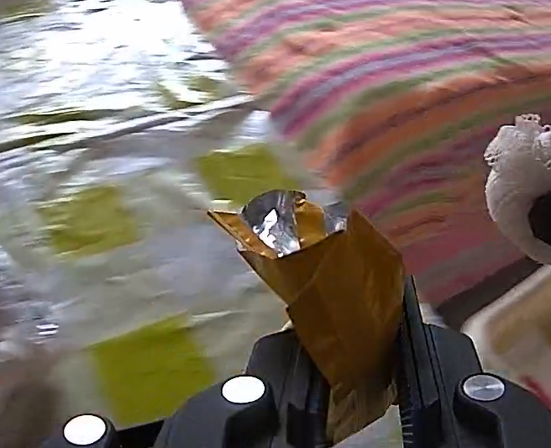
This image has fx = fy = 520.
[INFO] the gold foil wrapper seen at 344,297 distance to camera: 4 inches
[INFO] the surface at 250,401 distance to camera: 3 inches
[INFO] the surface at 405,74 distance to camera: 19 inches
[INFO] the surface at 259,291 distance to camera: 11 inches
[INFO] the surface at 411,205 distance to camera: 19 inches
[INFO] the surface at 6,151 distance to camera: 13 inches
